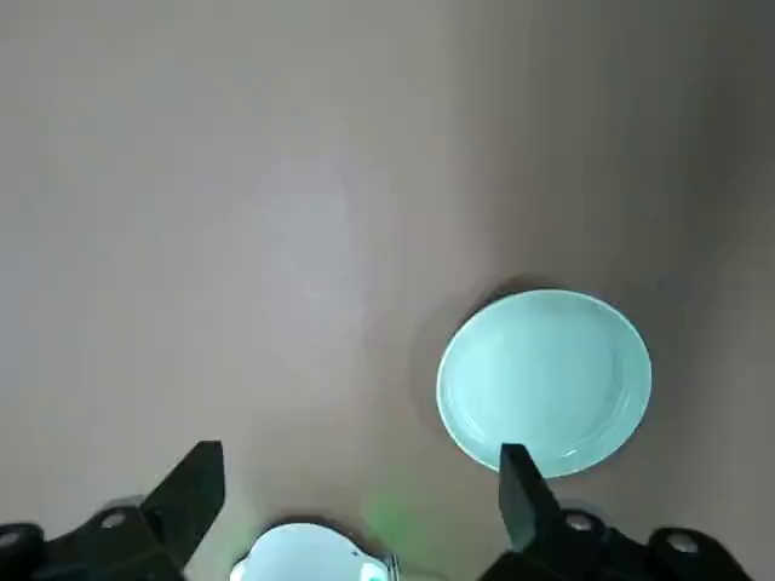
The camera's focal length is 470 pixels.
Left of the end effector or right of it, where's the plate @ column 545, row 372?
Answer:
right
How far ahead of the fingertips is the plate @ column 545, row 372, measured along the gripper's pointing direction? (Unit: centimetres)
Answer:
about 29.0 centimetres
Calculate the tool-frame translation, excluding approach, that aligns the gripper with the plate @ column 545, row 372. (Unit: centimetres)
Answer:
right: 15.2 centimetres, down: 5.8 centimetres
